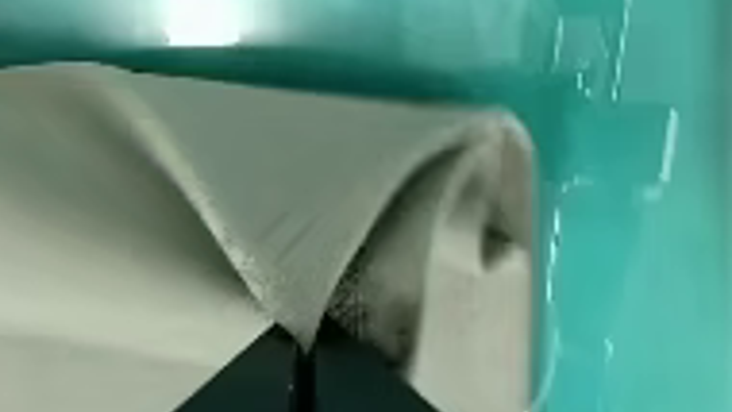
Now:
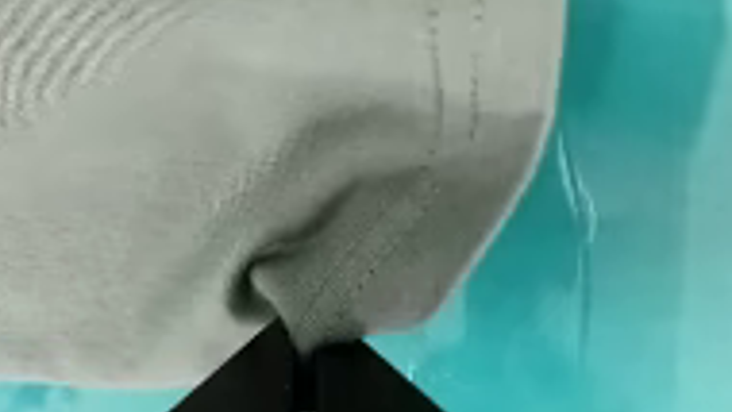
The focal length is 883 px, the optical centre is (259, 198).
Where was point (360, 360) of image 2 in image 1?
on the gripper
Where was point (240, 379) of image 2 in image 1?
on the gripper
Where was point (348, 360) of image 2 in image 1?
on the gripper
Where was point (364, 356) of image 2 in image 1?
on the gripper
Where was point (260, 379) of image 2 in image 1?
on the gripper
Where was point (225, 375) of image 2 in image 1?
on the gripper
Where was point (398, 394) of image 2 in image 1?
on the gripper
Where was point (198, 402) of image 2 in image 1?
on the gripper
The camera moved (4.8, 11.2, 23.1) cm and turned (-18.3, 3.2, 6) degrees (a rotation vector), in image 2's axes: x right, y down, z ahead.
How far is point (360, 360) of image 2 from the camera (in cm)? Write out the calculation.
In image 1: it moves with the camera, so can't triangulate
Depth by eye ≈ 14.0 cm
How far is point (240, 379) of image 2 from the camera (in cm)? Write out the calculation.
In image 1: it moves with the camera, so can't triangulate
Depth by eye ≈ 13.3 cm
